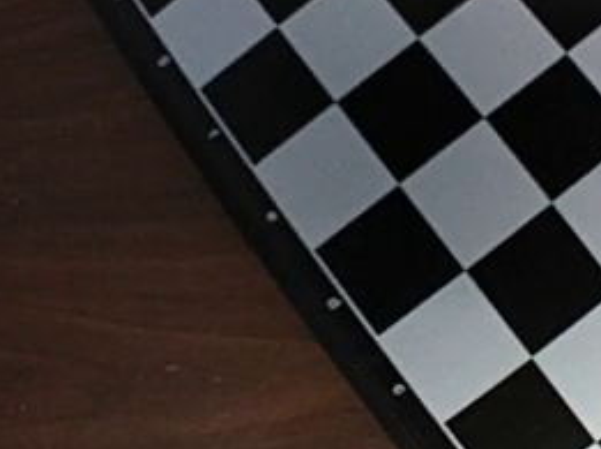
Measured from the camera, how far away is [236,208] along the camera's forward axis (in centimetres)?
23.8

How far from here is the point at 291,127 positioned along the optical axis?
23.3 cm

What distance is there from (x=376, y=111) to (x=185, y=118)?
62mm

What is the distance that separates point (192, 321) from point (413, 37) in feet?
0.380

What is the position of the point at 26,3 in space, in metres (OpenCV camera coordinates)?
(-0.109, -0.084, 0.283)

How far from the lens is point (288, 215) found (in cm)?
23.1

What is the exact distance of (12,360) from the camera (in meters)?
0.273

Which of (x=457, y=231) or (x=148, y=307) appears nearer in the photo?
(x=457, y=231)

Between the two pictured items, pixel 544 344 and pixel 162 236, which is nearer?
pixel 544 344

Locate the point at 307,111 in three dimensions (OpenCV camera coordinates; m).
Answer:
(0.002, -0.034, 0.232)

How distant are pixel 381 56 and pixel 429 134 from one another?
0.028 m

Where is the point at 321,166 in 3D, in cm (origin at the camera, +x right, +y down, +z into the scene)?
(0.6, -1.7, 23.0)

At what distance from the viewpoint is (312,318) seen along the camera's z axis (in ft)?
0.752

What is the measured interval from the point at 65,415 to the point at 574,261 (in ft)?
0.592

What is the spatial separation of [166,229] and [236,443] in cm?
7.5

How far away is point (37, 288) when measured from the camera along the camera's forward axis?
0.272m

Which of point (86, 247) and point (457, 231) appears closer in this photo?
point (457, 231)

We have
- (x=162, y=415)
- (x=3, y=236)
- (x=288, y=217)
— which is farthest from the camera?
(x=3, y=236)

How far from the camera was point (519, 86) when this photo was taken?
21.7 cm

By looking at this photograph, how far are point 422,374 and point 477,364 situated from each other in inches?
0.63

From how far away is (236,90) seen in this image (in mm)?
239

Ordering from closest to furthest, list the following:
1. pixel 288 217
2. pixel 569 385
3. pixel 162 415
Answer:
1. pixel 569 385
2. pixel 288 217
3. pixel 162 415

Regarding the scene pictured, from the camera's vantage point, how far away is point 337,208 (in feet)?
0.748
